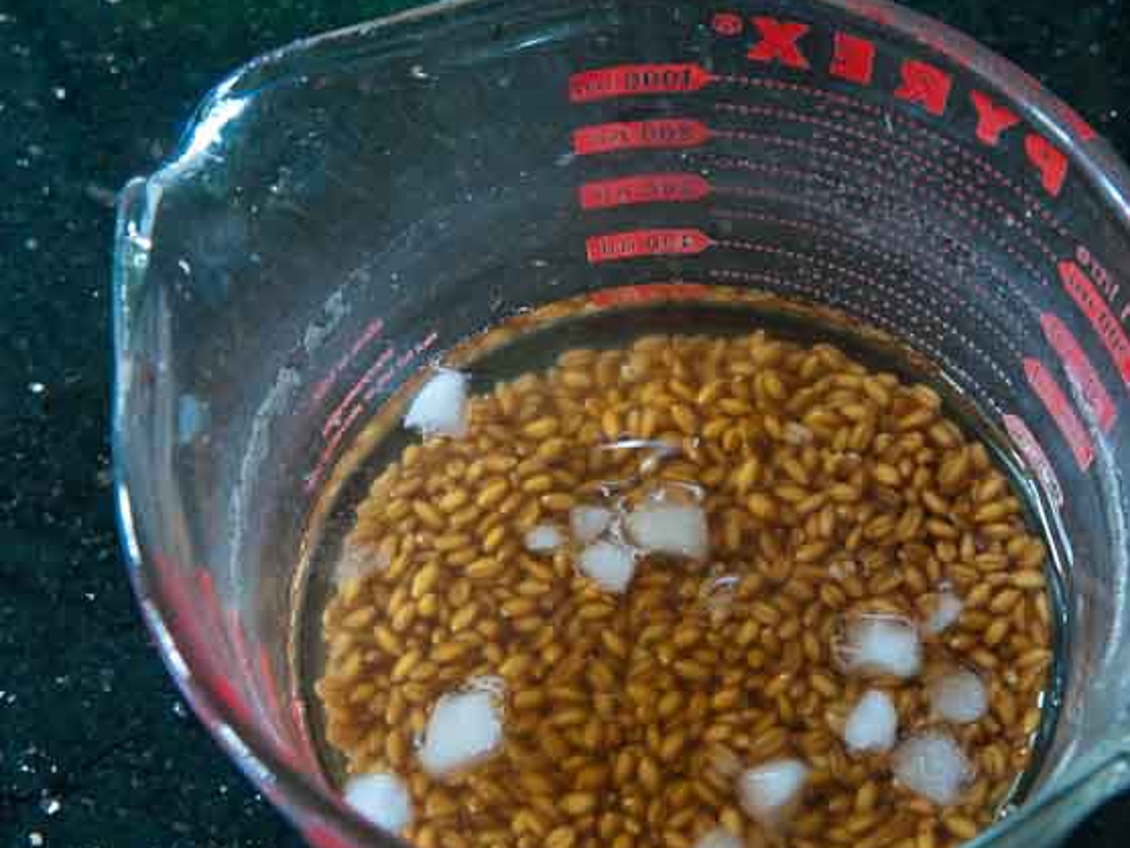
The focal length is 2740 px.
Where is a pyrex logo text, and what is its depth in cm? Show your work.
Location: (903, 88)
Edges: (720, 15), (1065, 157)
Apparent size = sqrt((1065 - 720)**2 + (157 - 15)**2) = 373 px
Actual size ~ 5.5 cm
Depth = focal length * actual size / apparent size = 2740 * 5.5 / 373 = 40.4 cm
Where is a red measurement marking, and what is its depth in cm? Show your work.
Location: (637, 80)
Edges: (570, 86), (712, 76)
Apparent size = sqrt((712 - 570)**2 + (86 - 76)**2) = 142 px
Actual size ~ 2.2 cm
Depth = focal length * actual size / apparent size = 2740 * 2.2 / 142 = 42.5 cm
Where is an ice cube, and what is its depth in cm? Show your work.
Location: (462, 731)
Edges: (427, 771), (494, 690)
Apparent size = sqrt((494 - 427)**2 + (771 - 690)**2) = 105 px
Actual size ~ 1.6 cm
Depth = focal length * actual size / apparent size = 2740 * 1.6 / 105 = 41.8 cm
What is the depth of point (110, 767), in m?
0.418
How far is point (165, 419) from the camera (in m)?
0.366
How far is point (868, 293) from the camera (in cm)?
44.1
